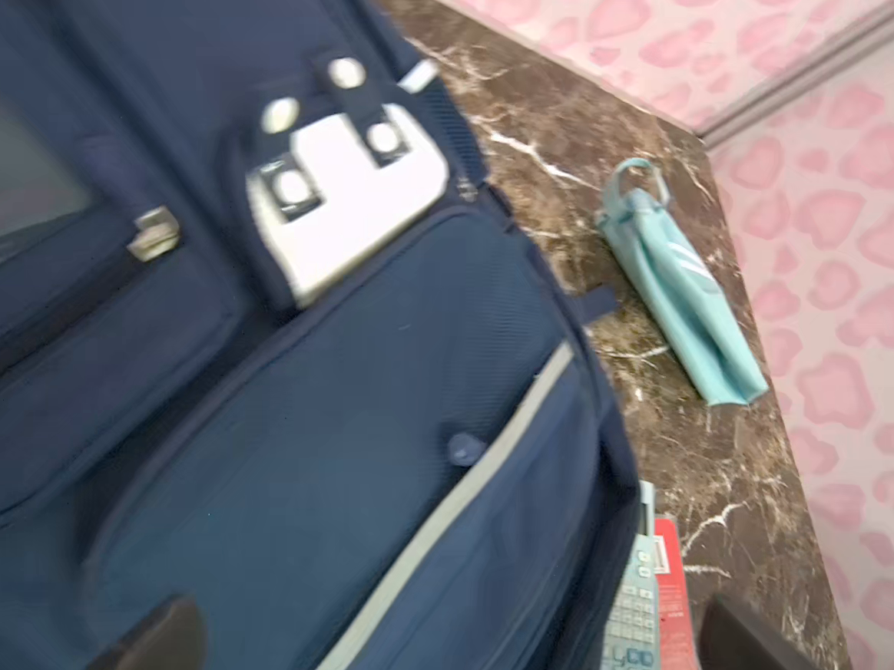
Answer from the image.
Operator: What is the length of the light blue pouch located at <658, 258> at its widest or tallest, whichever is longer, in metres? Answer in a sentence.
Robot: I'd guess 0.254 meters.
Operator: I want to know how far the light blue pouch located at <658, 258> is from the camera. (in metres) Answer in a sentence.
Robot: The camera is 0.467 meters from the light blue pouch located at <658, 258>.
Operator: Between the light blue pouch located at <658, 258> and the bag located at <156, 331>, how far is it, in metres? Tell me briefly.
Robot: Roughly 0.411 meters in a straight line.
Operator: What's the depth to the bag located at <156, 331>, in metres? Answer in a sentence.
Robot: I'd estimate 0.194 meters.
